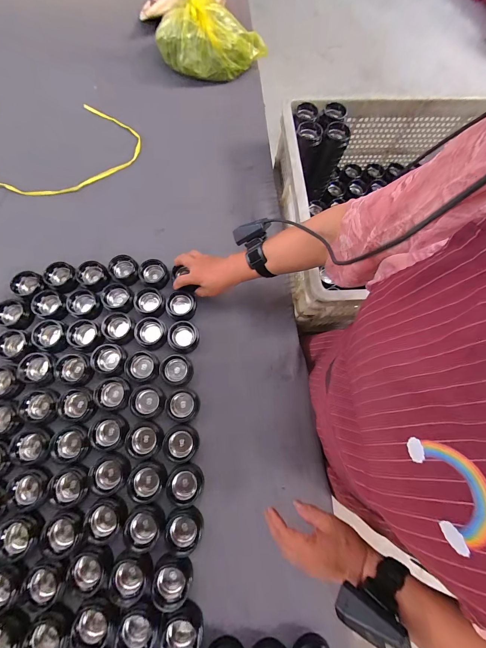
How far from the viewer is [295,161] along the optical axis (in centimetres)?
62.4

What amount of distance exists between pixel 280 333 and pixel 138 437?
36.5 cm

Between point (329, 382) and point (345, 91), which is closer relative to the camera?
point (329, 382)

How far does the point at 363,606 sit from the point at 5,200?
40.53 inches

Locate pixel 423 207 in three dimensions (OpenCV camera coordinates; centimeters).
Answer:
(15.9, -10.6, 24.2)

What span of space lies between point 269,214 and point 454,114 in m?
0.58

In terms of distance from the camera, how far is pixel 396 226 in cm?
28.1

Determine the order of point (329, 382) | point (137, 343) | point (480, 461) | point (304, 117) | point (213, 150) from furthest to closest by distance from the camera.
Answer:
point (213, 150) > point (304, 117) > point (137, 343) > point (329, 382) > point (480, 461)

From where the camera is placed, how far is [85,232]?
2.491 feet

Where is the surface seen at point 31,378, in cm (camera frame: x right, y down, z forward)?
(-42.5, 10.5, 51.9)

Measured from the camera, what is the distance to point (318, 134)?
64.7cm

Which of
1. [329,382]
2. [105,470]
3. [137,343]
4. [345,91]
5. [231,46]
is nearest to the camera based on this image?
[329,382]

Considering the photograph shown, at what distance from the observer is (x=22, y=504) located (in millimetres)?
462

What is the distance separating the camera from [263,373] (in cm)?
60.3

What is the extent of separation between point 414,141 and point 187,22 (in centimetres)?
75.0

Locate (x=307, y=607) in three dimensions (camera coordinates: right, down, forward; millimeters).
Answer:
(111, 499, 506)

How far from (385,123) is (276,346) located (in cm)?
71.1

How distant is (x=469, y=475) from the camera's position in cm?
18.0

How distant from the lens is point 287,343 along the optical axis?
2.004 feet

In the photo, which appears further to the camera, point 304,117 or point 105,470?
point 304,117

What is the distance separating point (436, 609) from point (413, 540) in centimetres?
18.8

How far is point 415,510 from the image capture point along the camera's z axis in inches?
7.91

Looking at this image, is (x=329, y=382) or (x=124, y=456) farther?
(x=124, y=456)
